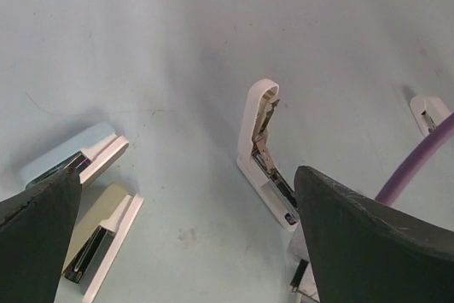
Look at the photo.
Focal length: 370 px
Query: right of the claw: the stapler at x=257, y=165?
Result: Yes
Query: What's the remaining forward stroke to the stapler at x=257, y=165? Tell me briefly.
Result: About 0.145 m, forward only.
